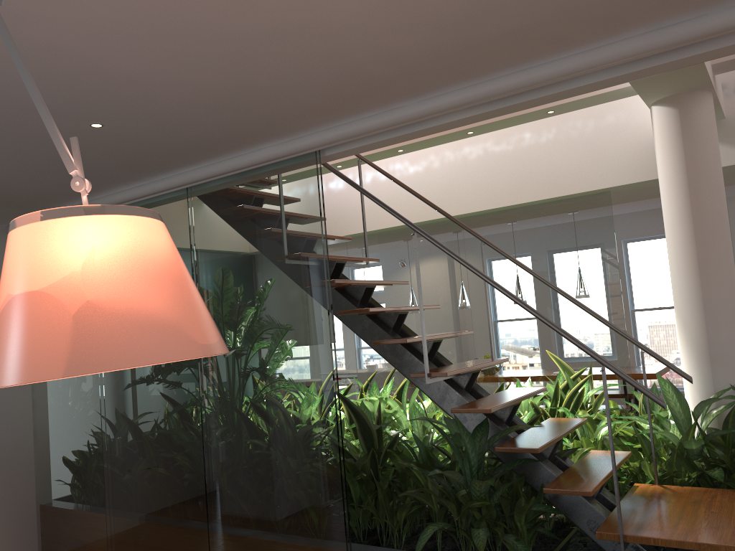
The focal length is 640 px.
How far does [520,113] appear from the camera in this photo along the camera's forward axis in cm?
413

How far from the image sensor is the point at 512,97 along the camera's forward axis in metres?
2.58

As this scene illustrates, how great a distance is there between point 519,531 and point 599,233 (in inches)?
104

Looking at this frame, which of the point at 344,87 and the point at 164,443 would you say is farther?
the point at 164,443

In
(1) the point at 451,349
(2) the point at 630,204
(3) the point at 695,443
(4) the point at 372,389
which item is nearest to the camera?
(3) the point at 695,443

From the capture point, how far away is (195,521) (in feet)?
11.4

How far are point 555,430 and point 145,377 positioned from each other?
2.32 m

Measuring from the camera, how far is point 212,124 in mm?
2744

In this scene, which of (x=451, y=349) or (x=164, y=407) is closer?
(x=164, y=407)

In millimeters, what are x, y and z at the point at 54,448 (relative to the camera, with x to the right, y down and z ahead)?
(-2125, 1176, 4317)

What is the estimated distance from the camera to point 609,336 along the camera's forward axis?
15.3ft

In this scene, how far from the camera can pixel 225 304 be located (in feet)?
11.1

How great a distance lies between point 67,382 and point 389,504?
2.43 meters

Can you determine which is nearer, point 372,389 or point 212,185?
point 212,185

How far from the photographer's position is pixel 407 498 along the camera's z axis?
3.12 m

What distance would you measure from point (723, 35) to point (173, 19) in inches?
71.0

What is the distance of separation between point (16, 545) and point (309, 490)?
256cm

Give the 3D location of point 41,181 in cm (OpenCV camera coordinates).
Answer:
(-175, -51, 342)

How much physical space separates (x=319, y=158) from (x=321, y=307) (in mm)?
723

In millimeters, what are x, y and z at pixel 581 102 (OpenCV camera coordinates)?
(1339, -1083, 3992)

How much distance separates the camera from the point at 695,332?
137 inches

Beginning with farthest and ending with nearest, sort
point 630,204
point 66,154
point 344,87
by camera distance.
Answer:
point 630,204
point 344,87
point 66,154

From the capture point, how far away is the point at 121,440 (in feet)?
12.6
